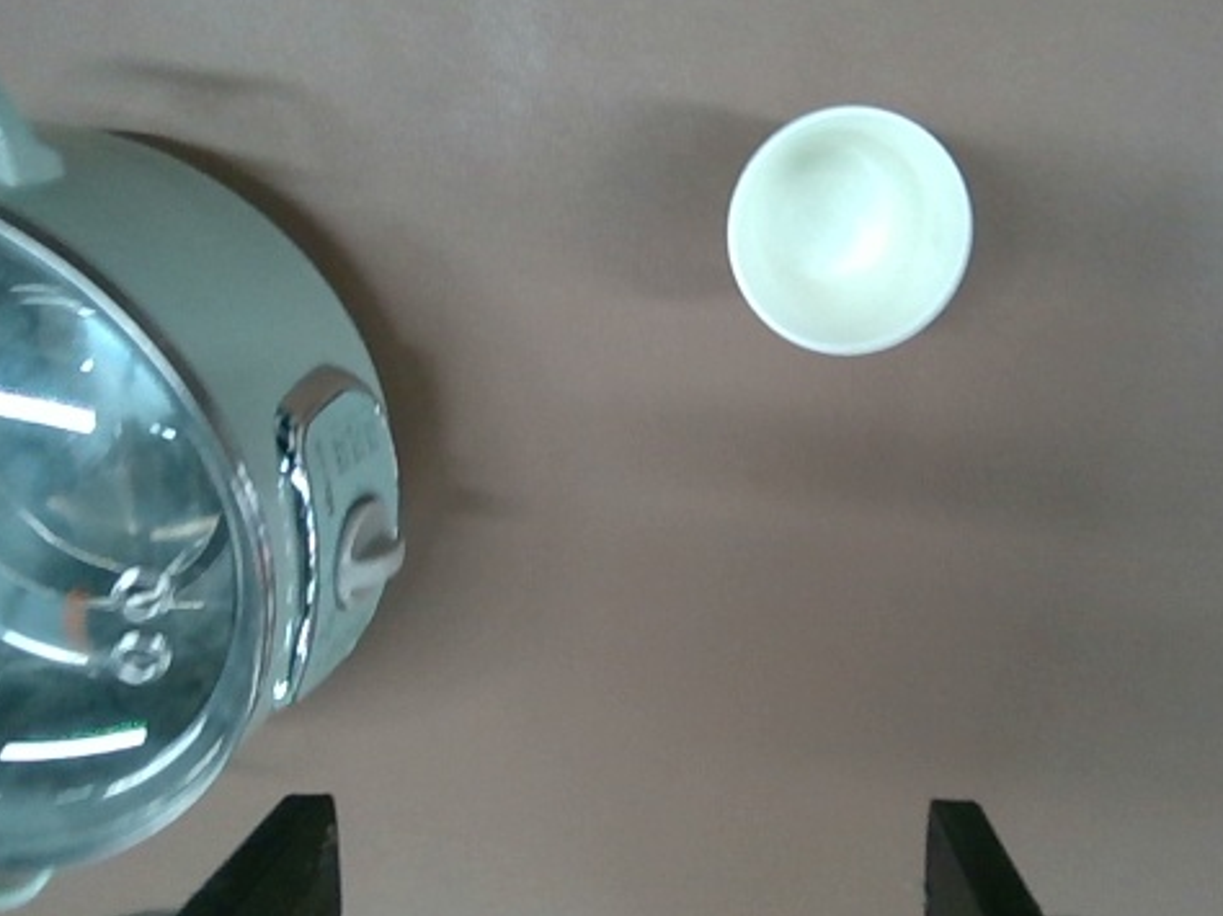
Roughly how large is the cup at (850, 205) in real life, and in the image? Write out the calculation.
True span ≈ 7.7 cm
Edges: (850, 107), (850, 354)
Span in the image = 354 - 107 = 247 px
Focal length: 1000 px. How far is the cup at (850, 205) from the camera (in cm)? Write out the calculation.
Distance from the camera = focal length * true span / span in the image = 1000 * 7.7 / 247 = 31.2 cm
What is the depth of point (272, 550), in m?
0.308
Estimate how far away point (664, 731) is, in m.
0.477
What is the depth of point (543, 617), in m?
0.458
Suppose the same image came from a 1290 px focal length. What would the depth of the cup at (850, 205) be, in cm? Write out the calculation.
Distance from the camera = focal length * true span / span in the image = 1290 * 7.7 / 247 = 40.2 cm
